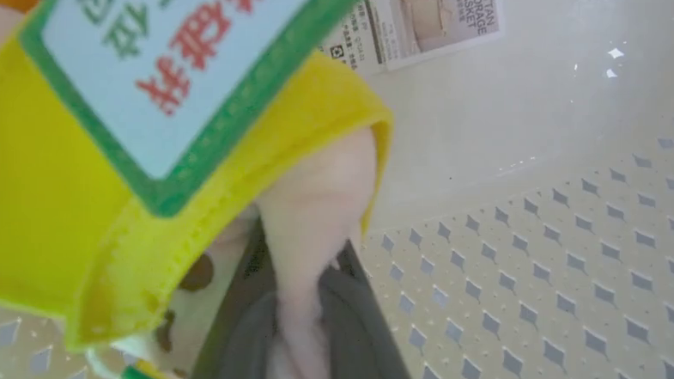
What's the camera's distance to the spot at (x=626, y=284)? No need to be exact.
Answer: 14 cm.
What's the camera's distance to the spot at (x=365, y=63)? No need to be exact.
Answer: 18 cm.
What's the camera's distance to the spot at (x=419, y=281)? No need to be exact.
Answer: 17 cm.
What's the camera's distance to the spot at (x=640, y=223)? No need to be exact.
Answer: 16 cm.
What's the camera's distance to the spot at (x=571, y=186)? No need to be exact.
Answer: 19 cm.
What's the camera's distance to the spot at (x=673, y=336)? No need to be exact.
Answer: 12 cm.
What distance is the spot at (x=658, y=84) from the camera at? No need to be exact.
Answer: 18 cm.
Estimate the real-world distance between the spot at (x=419, y=281) and the spot at (x=673, y=336). No need to be exact.
Answer: 8 cm.
